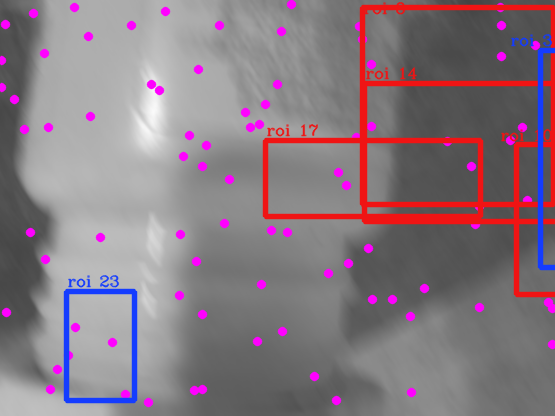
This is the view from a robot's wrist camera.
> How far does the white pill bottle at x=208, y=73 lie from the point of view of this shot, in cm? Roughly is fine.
approximately 5 cm
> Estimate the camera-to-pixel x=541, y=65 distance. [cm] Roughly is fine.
approximately 30 cm
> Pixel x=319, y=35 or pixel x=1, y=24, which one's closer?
pixel x=319, y=35
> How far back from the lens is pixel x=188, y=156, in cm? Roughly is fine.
approximately 5 cm
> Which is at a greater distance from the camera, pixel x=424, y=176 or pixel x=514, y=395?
pixel x=514, y=395
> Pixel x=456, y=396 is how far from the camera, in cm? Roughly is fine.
approximately 56 cm
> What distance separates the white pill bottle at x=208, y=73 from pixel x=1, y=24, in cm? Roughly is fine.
approximately 22 cm
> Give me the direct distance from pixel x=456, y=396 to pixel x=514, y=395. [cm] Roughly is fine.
approximately 7 cm
